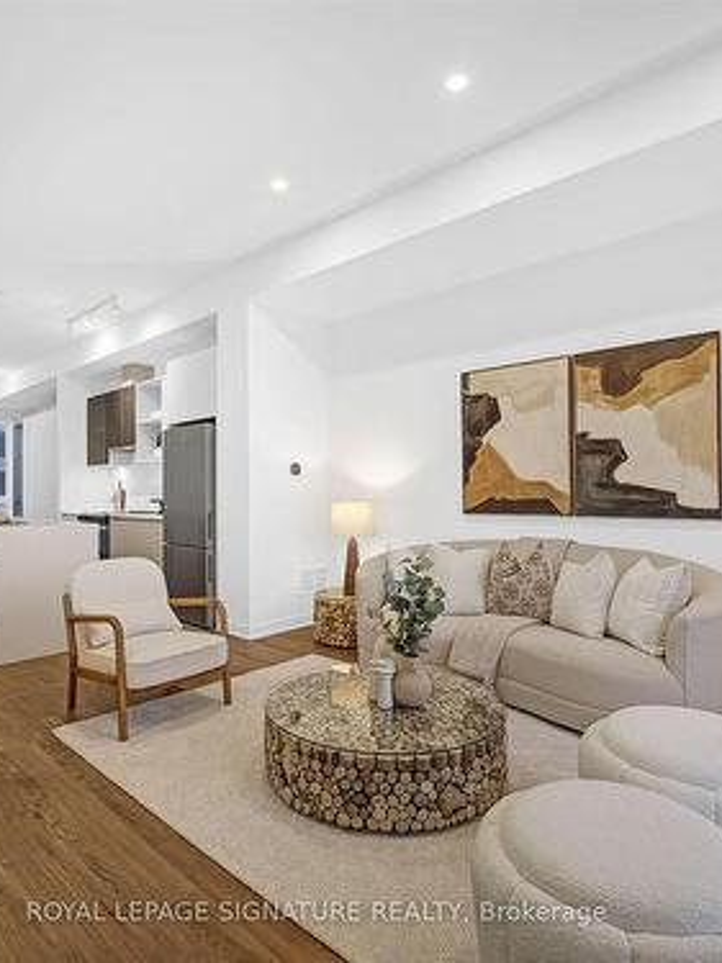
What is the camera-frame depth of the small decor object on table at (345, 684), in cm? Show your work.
Edges: (348, 663), (348, 707)
Physical span across the view ≈ 20.9 cm
Apparent span = 707 − 663 = 44 px
Focal length ≈ 580 px
Depth = focal length × physical span / apparent span = 580 × 20.9 / 44 = 275.5 cm
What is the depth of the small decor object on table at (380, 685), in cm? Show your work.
Edges: (382, 658), (382, 711)
Physical span across the view ≈ 22.1 cm
Apparent span = 711 − 658 = 53 px
Depth = focal length × physical span / apparent span = 580 × 22.1 / 53 = 241.8 cm
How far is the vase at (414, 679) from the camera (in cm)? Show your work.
Edges: (412, 657), (412, 708)
Physical span across the view ≈ 21.3 cm
Apparent span = 708 − 657 = 51 px
Depth = focal length × physical span / apparent span = 580 × 21.3 / 51 = 242.2 cm
